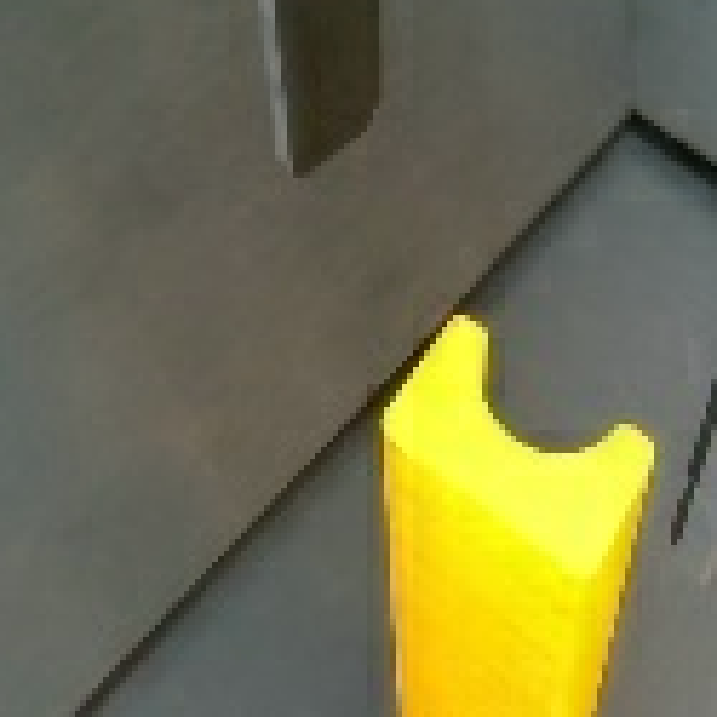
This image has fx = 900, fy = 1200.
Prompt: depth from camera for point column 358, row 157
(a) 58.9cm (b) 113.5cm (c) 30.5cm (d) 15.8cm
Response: (c)

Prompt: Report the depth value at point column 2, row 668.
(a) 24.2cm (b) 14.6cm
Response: (a)

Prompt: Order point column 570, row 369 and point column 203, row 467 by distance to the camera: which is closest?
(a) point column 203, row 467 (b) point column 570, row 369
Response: (a)

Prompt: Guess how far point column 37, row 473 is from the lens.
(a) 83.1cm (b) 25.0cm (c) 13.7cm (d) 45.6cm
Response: (b)

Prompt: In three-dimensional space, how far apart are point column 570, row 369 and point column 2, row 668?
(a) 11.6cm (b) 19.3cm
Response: (b)

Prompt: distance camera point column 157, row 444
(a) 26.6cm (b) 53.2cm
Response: (a)

